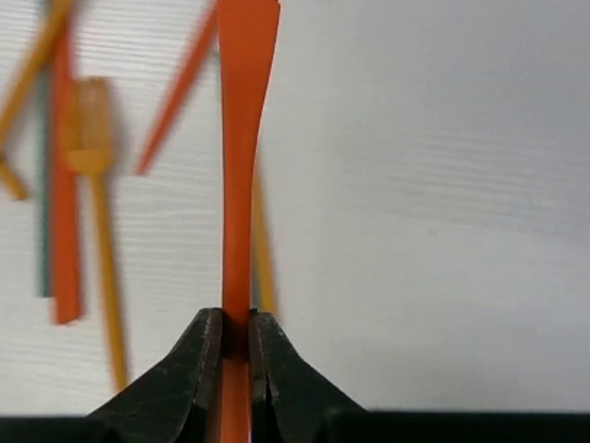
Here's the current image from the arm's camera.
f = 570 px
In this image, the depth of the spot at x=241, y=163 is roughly 13.0cm.
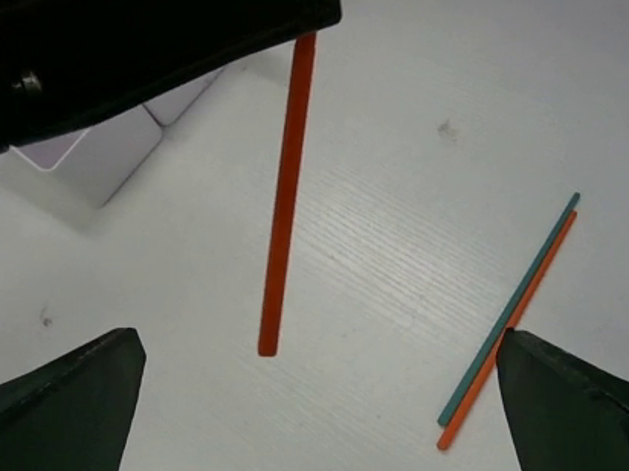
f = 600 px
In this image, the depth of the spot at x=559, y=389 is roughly 10.9cm.
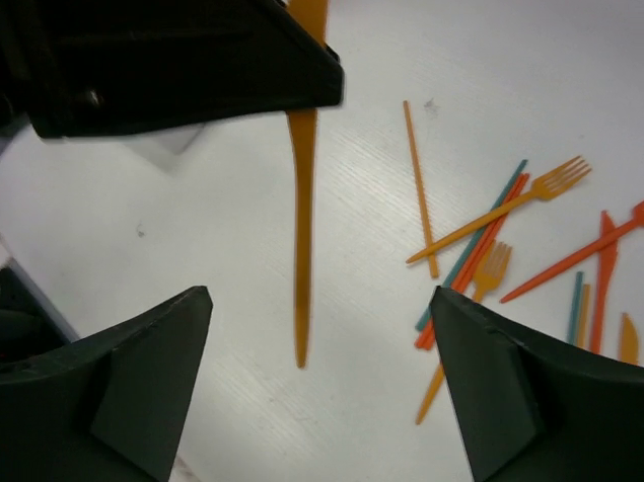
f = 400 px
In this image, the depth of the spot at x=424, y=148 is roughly 40.1cm.
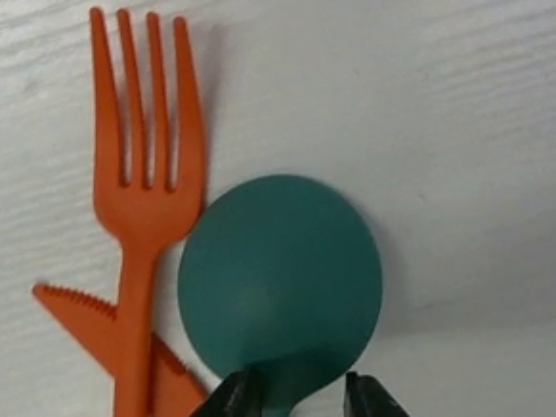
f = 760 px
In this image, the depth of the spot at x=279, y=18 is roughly 14.8cm.
